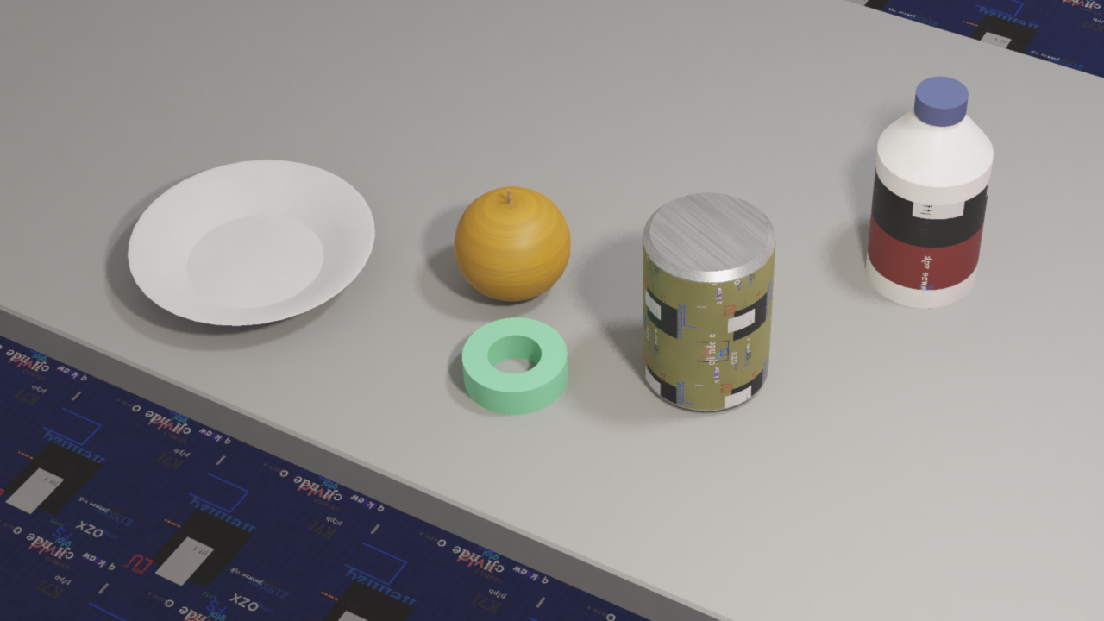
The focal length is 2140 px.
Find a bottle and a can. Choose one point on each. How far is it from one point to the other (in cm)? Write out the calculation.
Bottle: at (929, 199), depth ~ 123.8 cm
Can: at (707, 300), depth ~ 117.5 cm
Offset in the image plane ~ 14.5 cm
Depth offset = 123.8 - 117.5 = 6.3 cm
Distance = sqrt(offset in the image plane**2 + depth offset**2) = sqrt(14.5**2 + 6.3**2) = 15.8 cm
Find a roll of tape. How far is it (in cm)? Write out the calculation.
Position in the image: (515, 386)
Opposite edges: (463, 366), (567, 366)
Size in the image = 567 - 463 = 104 px
Actual size ~ 6.0 cm
Depth = focal length * actual size / size in the image = 2140 * 6.0 / 104 = 123.5 cm
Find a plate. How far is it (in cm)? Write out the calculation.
Position in the image: (251, 242)
Opposite edges: (129, 265), (372, 220)
Size in the image = sqrt((372 - 129)**2 + (265 - 220)**2) = 247 px
Actual size ~ 15.2 cm
Depth = focal length * actual size / size in the image = 2140 * 15.2 / 247 = 131.7 cm
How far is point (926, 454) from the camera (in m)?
1.213
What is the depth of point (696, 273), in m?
1.167
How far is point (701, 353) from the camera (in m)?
1.204
